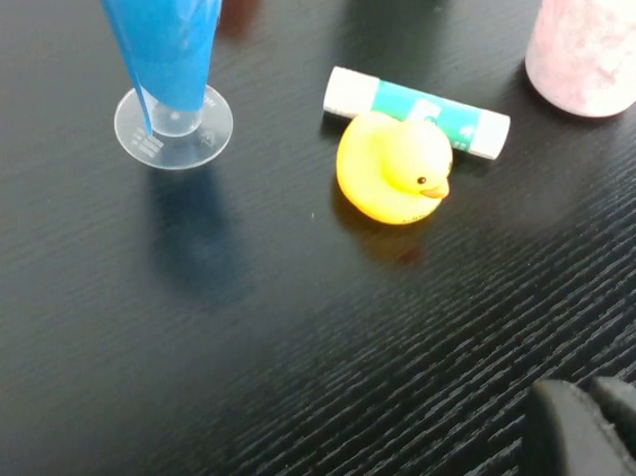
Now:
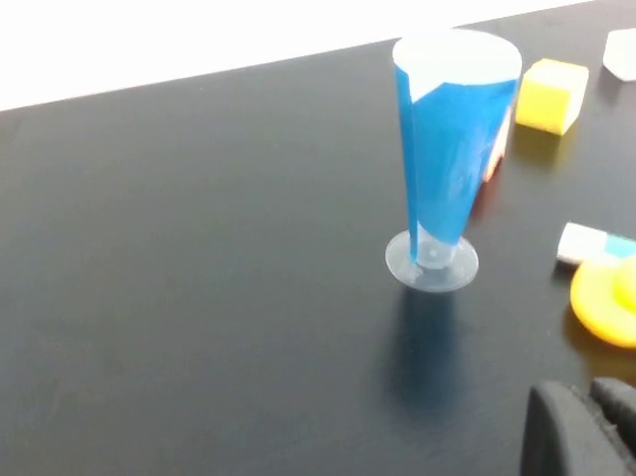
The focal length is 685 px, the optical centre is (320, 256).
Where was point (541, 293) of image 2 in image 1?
[305, 161]
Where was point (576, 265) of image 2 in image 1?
[346, 121]
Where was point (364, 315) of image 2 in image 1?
[84, 214]
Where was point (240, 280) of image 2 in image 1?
out of view
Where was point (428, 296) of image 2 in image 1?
[169, 177]
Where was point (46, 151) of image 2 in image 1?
out of view
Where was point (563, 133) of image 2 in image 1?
out of view
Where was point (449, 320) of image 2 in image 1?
[194, 211]
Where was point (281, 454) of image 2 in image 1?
out of view
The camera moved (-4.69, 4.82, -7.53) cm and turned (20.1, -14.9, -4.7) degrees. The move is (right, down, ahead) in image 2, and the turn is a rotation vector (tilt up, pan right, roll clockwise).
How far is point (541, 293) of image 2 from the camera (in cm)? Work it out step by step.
Same point in image 1: (305, 161)
Lens distortion: small
With the camera's turn undone = (305, 161) rotated by (-20.1, 14.9, 4.7) degrees = (487, 413)
Shift in y = 413 − 293 = 120 px
Pixels from centre = 413 − 256 = 157 px
Depth = (focal length × move down − pixels from centre × move ahead) ÷ shift = (685 × 4.82 − 157 × (-7.53)) ÷ 120 = (3301.7 − (-1182.21)) ÷ 120 = 4483.91 ÷ 120 = 37.4 cm
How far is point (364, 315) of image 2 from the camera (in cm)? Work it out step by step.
Same point in image 1: (84, 214)
Lens distortion: small
With the camera's turn undone = (84, 214) rotated by (-20.1, 14.9, 4.7) degrees = (262, 445)
Shift in y = 445 − 315 = 130 px
Pixels from centre = 445 − 256 = 189 px
Depth = (focal length × move down − pixels from centre × move ahead) ÷ shift = (685 × 4.82 − 189 × (-7.53)) ÷ 130 = (3301.7 − (-1423.17)) ÷ 130 = 4724.87 ÷ 130 = 36.3 cm
